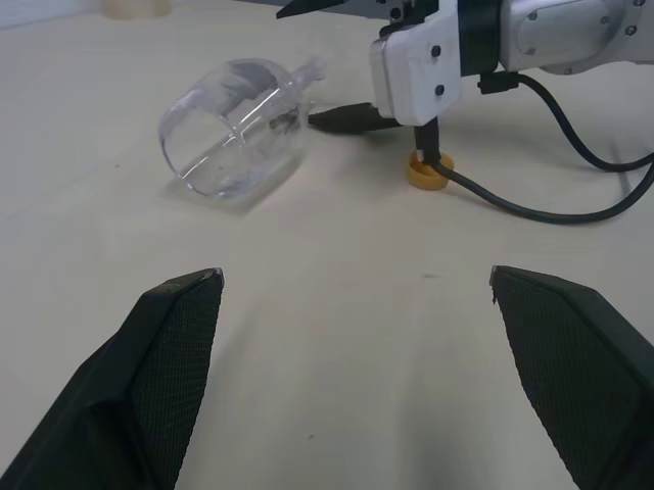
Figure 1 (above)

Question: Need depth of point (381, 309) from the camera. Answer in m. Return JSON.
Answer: {"estimate_m": 0.186}

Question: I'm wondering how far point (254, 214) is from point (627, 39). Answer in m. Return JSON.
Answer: {"estimate_m": 0.228}

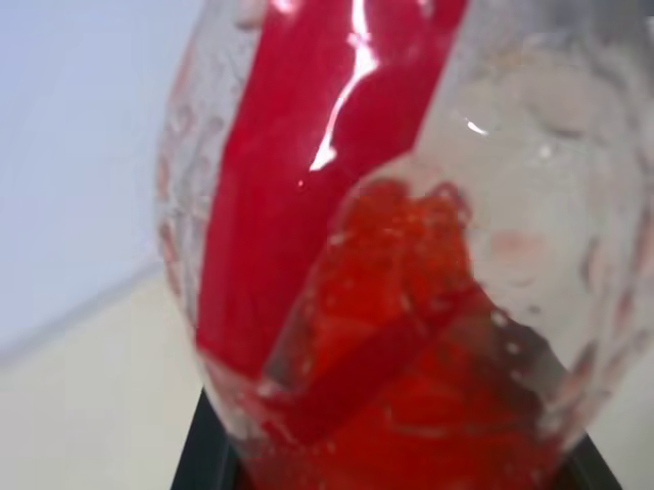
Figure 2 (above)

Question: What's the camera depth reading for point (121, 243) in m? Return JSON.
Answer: {"estimate_m": 0.499}

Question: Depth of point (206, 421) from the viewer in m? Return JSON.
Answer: {"estimate_m": 0.065}

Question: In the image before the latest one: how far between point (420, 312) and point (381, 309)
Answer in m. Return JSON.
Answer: {"estimate_m": 0.018}

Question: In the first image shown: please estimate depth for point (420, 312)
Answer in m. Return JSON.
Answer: {"estimate_m": 0.184}

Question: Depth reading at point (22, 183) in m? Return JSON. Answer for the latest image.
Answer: {"estimate_m": 0.430}

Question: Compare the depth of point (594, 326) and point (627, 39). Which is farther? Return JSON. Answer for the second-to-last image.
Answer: {"estimate": "point (627, 39)"}

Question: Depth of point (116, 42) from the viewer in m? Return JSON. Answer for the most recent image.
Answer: {"estimate_m": 0.427}

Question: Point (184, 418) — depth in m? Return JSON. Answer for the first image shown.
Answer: {"estimate_m": 0.075}

